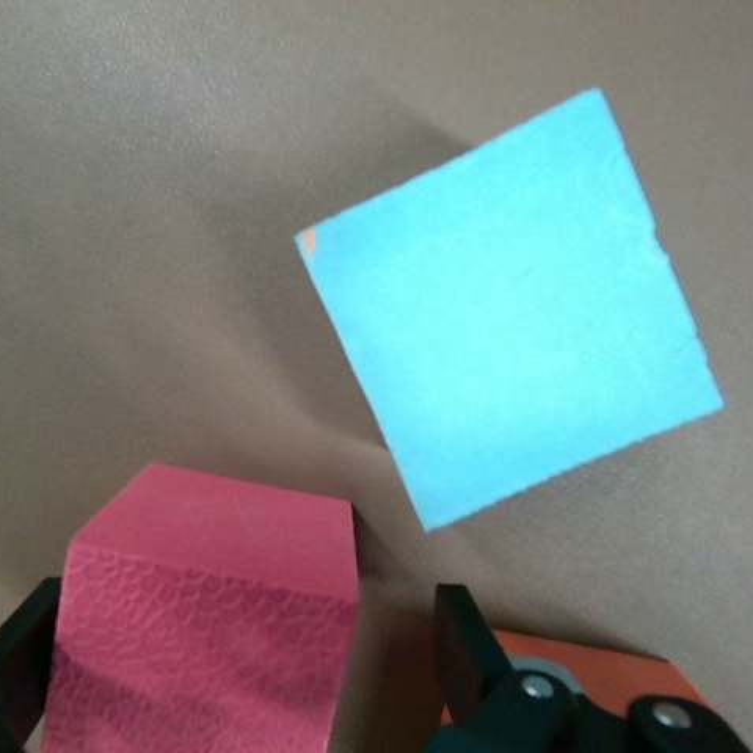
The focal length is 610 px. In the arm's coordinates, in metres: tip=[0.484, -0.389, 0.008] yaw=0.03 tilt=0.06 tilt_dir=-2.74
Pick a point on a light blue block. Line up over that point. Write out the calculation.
Light blue block: at (501, 294)
Where the gripper would land: (257, 613)
Error right in the image ~ 0.052 m
Error up in the image ~ 0.083 m
Image right, in the arm's axes = (cos(yaw), sin(yaw)) = (cos(0.03), sin(0.03)) = (1.000, 0.030)
Image up, in the arm's axes = (-sin(yaw), cos(yaw)) = (-0.030, 1.000)
Move = error right * image right + error up * image up = 0.052 * (1.000, 0.030) + 0.083 * (-0.030, 1.000) = (0.050, 0.085) m
New position = tip + move = (0.484, -0.389) + (0.050, 0.085) = (0.534, -0.304) m
Distance to move = sqrt(0.050**2 + 0.085**2) = 0.099 m
Lined up already (within 0.02 m)? 0.099 >= 0.02, so no
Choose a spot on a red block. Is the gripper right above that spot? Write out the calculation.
Red block: at (212, 595)
Where the gripper would land: (257, 613)
Error right in the image ~ -0.003 m
Error up in the image ~ 0.024 m
Image right, in the arm's axes = (cos(yaw), sin(yaw)) = (cos(0.03), sin(0.03)) = (1.000, 0.030)
Image up, in the arm's axes = (-sin(yaw), cos(yaw)) = (-0.030, 1.000)
Move = error right * image right + error up * image up = -0.003 * (1.000, 0.030) + 0.024 * (-0.030, 1.000) = (-0.004, 0.024) m
New position = tip + move = (0.484, -0.389) + (-0.004, 0.024) = (0.480, -0.365) m
Distance to move = sqrt((-0.004)**2 + 0.024**2) = 0.024 m
Lined up (within 0.02 m)? 0.024 >= 0.02, so no
